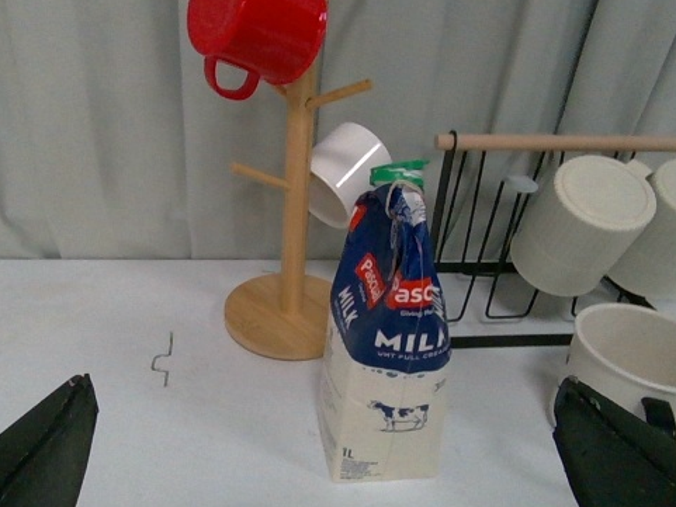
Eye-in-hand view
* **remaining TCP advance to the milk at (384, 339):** 17.5 centimeters.
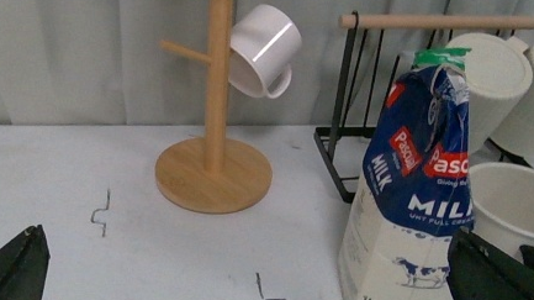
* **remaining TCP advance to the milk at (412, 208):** 16.3 centimeters.
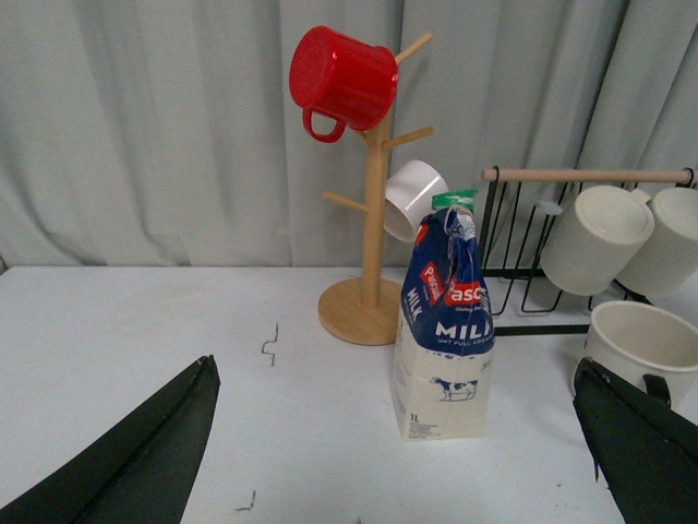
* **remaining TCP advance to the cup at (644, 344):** 25.2 centimeters.
